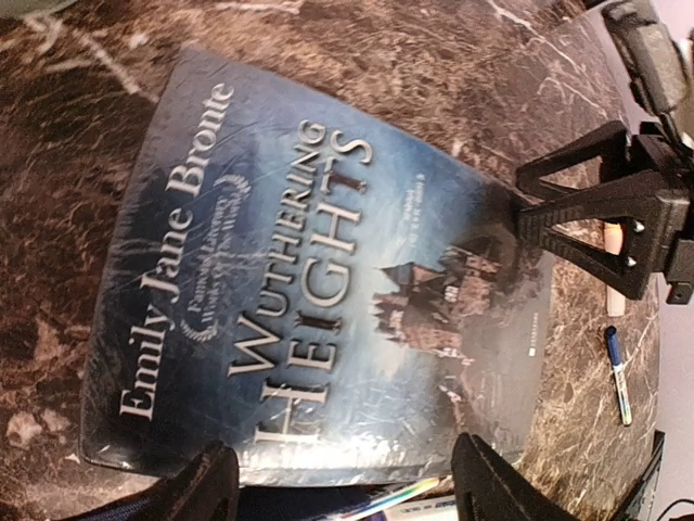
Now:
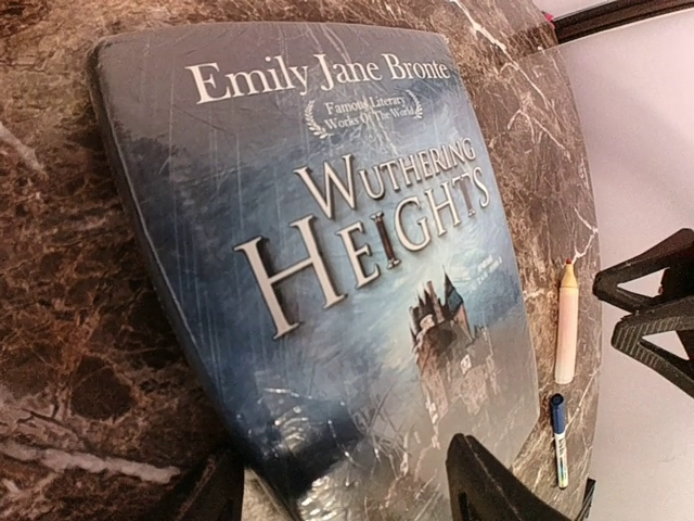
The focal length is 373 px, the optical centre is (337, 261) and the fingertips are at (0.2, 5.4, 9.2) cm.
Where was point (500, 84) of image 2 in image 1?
[527, 57]
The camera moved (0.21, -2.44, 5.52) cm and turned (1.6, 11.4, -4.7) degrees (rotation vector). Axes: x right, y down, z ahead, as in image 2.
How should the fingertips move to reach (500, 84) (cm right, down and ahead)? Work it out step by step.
In image 1: (527, 57)
Lens distortion: too large to triangulate
Estimated depth ≈ 22.9 cm
Right of the camera ≈ 11.7 cm
Down from the camera ≈ -12.7 cm
From the fingertips = (right, down, depth) − fingertips = (11.7, -12.7, 22.9) − (0.2, 5.4, 9.2) = (11.5, -18.1, 13.7) cm
Between the fingers? no
